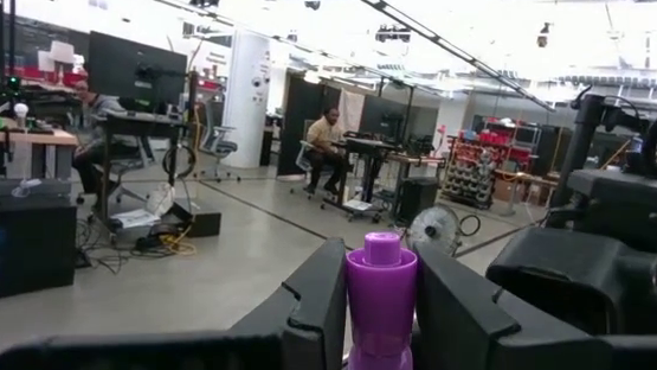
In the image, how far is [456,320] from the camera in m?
0.07

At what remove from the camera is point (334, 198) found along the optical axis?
16.916 feet

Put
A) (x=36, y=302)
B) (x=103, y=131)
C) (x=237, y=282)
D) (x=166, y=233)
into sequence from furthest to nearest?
(x=166, y=233) → (x=103, y=131) → (x=237, y=282) → (x=36, y=302)

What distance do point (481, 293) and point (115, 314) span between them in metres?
2.43

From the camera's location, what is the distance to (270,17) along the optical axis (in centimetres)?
624.2

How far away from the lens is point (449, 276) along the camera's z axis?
80 mm

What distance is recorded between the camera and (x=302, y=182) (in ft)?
20.60

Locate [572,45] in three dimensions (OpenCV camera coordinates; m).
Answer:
(3.239, -1.848, 4.904)

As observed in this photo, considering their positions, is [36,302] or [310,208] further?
[310,208]

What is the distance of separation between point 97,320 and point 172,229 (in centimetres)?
125.9

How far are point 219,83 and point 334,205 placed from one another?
2.77 meters

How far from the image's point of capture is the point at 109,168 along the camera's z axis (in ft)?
10.27

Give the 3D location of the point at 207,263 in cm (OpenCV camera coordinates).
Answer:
(-89.9, 59.0, 290.7)

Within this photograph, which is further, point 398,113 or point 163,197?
point 398,113

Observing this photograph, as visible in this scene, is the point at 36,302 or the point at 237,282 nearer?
the point at 36,302

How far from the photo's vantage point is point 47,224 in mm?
2157

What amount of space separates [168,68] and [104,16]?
2616mm

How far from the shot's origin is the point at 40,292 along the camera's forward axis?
2191 mm

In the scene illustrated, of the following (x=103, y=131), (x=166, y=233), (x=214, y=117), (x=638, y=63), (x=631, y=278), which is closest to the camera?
(x=631, y=278)

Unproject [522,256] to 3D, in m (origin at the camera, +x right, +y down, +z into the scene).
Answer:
(0.081, 0.030, 0.154)

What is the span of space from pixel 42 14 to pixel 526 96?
611.4 cm

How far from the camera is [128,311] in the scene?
2150mm

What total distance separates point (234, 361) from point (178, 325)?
2318 millimetres
